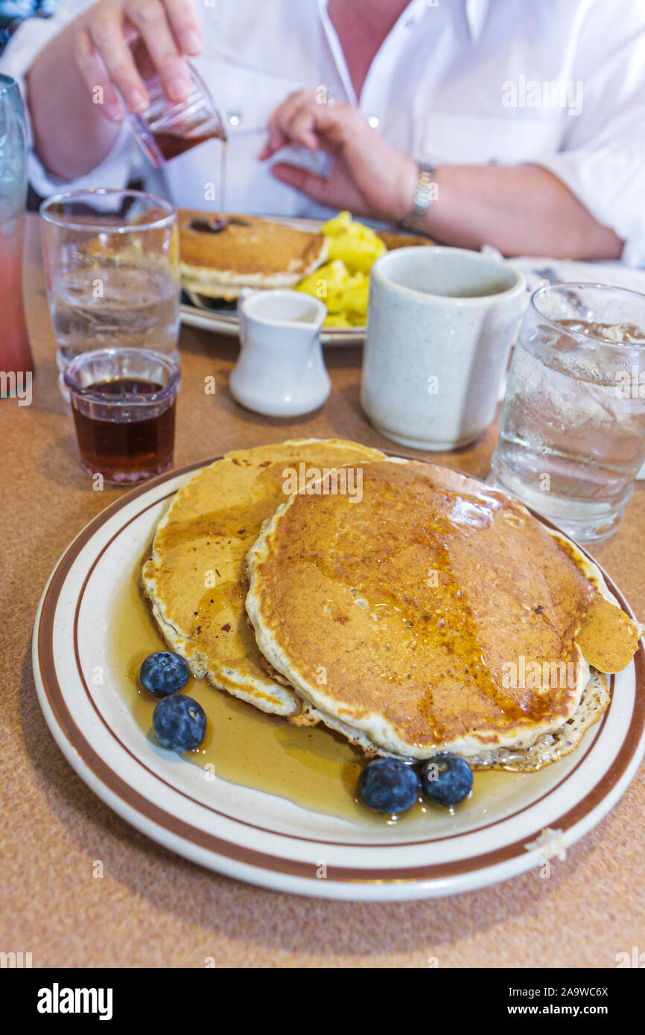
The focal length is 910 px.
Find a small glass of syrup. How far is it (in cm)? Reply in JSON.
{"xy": [124, 412], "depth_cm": 44.3}
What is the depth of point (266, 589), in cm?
35.7
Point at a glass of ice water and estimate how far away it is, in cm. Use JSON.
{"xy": [111, 272], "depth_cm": 51.8}
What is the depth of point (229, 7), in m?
0.75
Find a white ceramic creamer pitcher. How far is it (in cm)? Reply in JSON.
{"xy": [280, 353], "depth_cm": 50.7}
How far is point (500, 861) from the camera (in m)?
0.30
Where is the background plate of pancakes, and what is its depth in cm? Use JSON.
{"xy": [284, 257], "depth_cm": 59.3}
